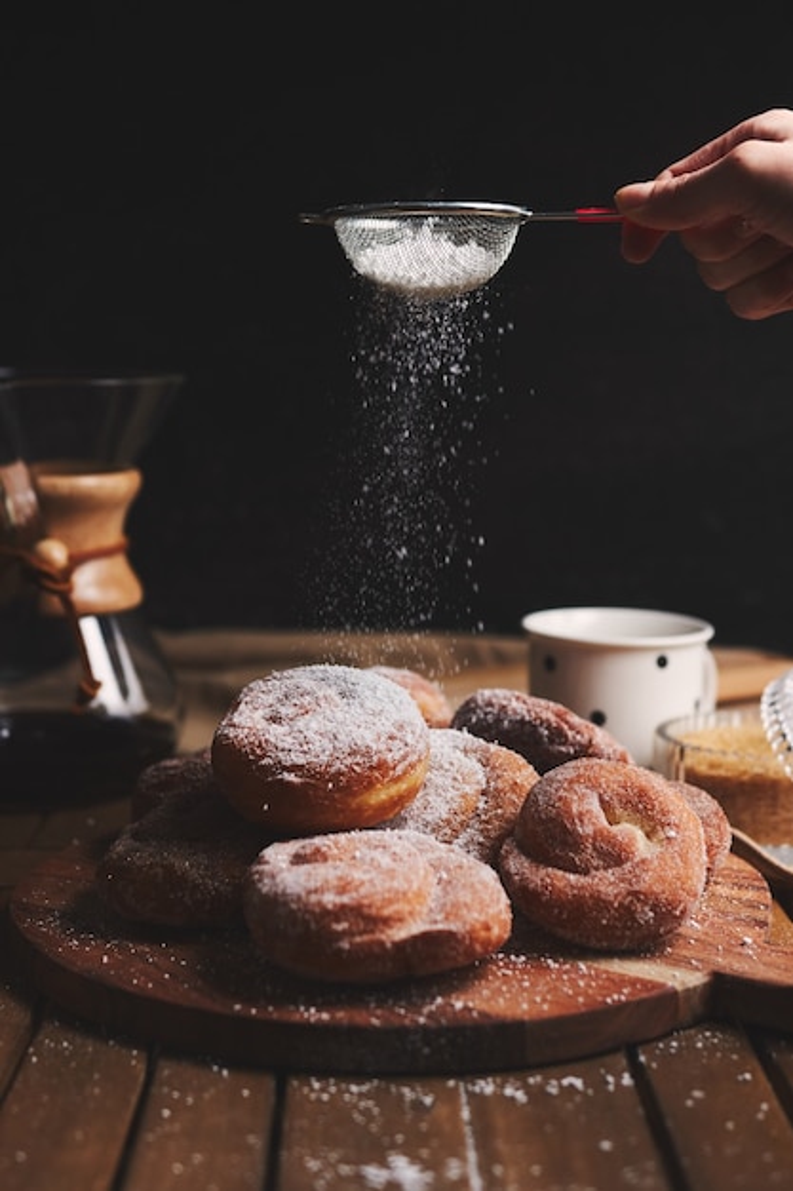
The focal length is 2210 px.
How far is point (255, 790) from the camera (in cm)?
80.0
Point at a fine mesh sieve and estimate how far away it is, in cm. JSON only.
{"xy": [438, 240], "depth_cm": 92.1}
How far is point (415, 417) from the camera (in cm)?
97.9
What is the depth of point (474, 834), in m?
0.829
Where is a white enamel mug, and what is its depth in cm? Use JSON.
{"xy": [622, 668], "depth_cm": 101.7}
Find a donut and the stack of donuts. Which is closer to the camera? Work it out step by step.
Donut: pixel (373, 906), depth ≈ 74.4 cm
Stack of donuts: pixel (411, 830), depth ≈ 82.1 cm
Depths: 74.4 < 82.1
Answer: donut
